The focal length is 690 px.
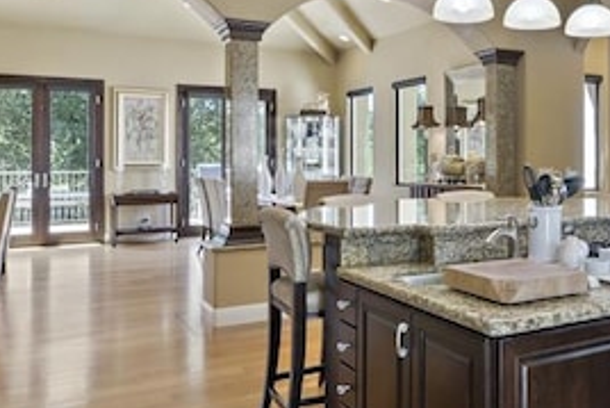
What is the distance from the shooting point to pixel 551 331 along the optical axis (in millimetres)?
1718

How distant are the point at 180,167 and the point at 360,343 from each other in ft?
29.4

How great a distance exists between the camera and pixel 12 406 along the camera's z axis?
410 cm

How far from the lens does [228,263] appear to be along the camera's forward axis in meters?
5.55

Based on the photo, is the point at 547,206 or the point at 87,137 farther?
the point at 87,137

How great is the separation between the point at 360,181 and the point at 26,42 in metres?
4.88

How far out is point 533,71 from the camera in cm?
635

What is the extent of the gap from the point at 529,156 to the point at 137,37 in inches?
261

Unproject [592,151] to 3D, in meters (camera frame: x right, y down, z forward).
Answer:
(3.89, -0.70, 8.68)

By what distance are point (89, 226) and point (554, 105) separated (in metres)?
7.05

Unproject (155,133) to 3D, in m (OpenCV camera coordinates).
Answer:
(-2.09, -1.08, 10.98)

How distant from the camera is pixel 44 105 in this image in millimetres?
10502

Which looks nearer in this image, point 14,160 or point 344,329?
point 344,329

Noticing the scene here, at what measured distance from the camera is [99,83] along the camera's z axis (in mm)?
10646

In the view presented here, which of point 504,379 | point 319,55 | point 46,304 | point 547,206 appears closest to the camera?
point 504,379

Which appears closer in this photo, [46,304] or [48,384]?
[48,384]

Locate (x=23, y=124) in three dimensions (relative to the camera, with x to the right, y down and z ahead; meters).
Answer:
(-3.68, -1.13, 10.50)

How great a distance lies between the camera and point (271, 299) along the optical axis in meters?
3.24

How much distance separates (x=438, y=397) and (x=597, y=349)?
464 mm

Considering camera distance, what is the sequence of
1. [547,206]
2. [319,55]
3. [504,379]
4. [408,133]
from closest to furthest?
[504,379] → [547,206] → [408,133] → [319,55]

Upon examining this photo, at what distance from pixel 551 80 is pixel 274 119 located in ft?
19.6

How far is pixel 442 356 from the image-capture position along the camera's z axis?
1895 mm

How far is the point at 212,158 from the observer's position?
11.5m
